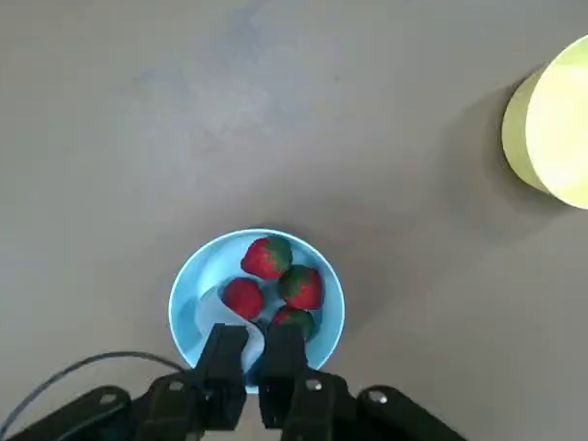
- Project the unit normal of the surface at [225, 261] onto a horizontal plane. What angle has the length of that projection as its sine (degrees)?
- around 15 degrees
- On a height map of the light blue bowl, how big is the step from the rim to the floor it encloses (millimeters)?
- around 41 mm
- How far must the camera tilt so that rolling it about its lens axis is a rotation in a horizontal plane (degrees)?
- around 9 degrees
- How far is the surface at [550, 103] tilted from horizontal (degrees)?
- around 2 degrees
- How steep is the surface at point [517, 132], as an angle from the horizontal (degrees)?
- around 75 degrees
